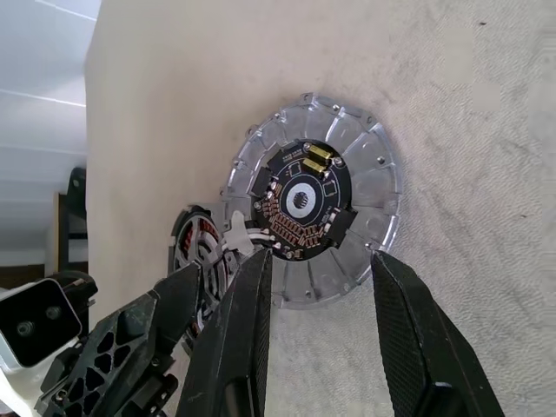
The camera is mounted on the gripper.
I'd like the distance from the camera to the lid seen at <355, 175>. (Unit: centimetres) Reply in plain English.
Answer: Along the camera's viewing axis, the lid seen at <355, 175> is 14 centimetres out.
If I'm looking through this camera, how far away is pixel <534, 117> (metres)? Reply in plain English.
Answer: The range from the camera to pixel <534, 117> is 0.10 metres.
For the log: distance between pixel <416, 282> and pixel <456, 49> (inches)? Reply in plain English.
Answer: The real-world distance between pixel <416, 282> and pixel <456, 49> is approximately 3 inches.
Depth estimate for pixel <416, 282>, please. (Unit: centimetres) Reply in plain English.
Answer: From where the picture was taken, pixel <416, 282> is about 8 centimetres away.
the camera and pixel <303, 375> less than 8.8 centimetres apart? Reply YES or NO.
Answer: NO
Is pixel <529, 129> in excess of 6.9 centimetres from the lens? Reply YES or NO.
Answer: YES
